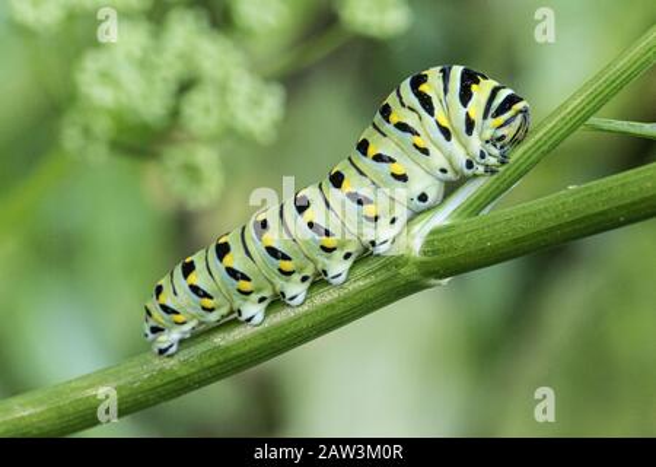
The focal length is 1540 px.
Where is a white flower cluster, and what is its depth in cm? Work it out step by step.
Position in the image: (168, 97)
Edges: (16, 15), (276, 126)
Apparent span = √((276 − 16)² + (126 − 15)²) = 283 px
Actual span ≈ 4.0 cm
Distance from the camera = focal length × actual span / apparent span = 1540 × 4.0 / 283 = 21.8 cm
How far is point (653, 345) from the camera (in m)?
0.288
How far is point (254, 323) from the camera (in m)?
0.159
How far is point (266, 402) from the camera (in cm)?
29.1
